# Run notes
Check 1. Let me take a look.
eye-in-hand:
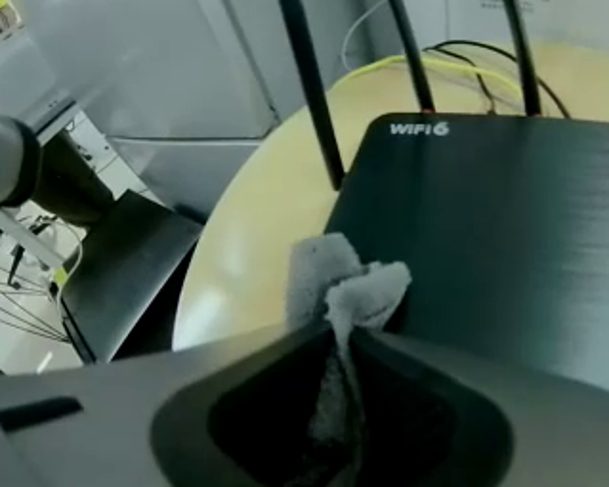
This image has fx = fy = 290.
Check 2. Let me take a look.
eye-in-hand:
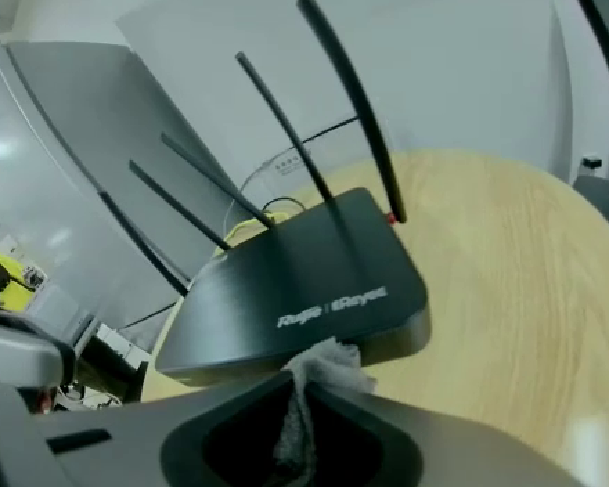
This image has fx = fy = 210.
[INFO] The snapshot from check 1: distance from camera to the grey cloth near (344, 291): 12.4 cm
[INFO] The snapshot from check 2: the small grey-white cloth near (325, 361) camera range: 10.5 cm
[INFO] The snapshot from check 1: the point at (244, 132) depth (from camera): 36.9 cm
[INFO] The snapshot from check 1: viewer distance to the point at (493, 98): 22.5 cm
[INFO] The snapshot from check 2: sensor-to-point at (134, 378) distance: 62.4 cm
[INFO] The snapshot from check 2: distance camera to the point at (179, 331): 19.1 cm
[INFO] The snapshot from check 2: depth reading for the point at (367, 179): 35.5 cm
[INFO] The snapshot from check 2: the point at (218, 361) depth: 13.1 cm
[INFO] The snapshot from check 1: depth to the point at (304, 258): 14.0 cm
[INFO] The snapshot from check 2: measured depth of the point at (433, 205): 21.5 cm
